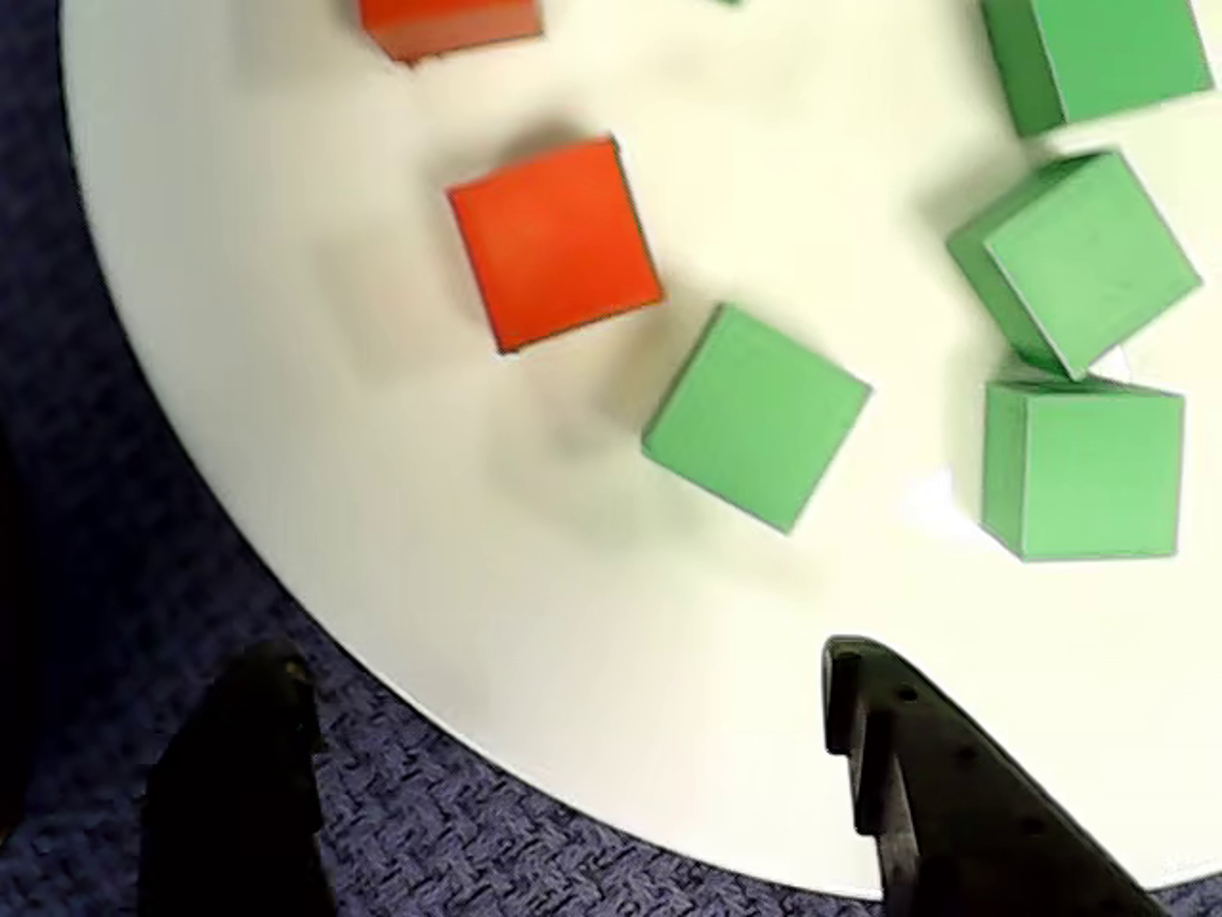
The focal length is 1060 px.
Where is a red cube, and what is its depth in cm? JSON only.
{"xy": [558, 249], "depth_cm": 12.8}
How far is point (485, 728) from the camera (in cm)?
14.8
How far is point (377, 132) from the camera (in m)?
0.14
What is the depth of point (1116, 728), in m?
0.16
